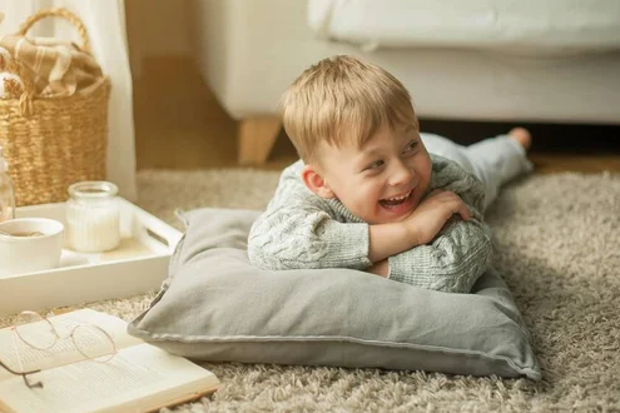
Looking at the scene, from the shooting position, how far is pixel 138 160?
7.55 feet

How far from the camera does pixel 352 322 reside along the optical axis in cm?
118

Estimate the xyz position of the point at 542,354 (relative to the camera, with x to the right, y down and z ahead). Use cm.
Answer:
(31, 20, 126)

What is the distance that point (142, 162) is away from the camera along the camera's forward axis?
2.29 meters

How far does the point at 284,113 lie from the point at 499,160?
84 centimetres

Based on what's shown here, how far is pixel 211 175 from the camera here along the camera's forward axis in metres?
2.13

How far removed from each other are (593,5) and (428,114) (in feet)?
1.43

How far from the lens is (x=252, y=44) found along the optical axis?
2.14m

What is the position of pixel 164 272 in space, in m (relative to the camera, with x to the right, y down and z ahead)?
(-0.23, 0.11, 1.50)

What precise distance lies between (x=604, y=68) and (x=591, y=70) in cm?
3

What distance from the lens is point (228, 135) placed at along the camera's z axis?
2.58 meters

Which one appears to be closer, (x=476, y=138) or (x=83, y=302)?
(x=83, y=302)

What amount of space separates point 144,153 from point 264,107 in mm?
377

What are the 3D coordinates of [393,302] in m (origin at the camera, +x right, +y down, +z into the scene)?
(0.11, 0.12, 1.20)

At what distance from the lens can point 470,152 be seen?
2.02m

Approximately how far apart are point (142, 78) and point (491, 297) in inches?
82.8

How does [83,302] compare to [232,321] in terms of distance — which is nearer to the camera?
[232,321]

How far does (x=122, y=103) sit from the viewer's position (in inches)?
74.1

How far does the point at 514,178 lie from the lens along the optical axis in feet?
7.00

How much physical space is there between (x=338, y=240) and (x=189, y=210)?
603mm

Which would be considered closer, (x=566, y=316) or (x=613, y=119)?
(x=566, y=316)

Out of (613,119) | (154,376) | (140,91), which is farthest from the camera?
(140,91)

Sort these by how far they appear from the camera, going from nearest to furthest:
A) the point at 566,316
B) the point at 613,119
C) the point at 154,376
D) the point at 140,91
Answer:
the point at 154,376
the point at 566,316
the point at 613,119
the point at 140,91
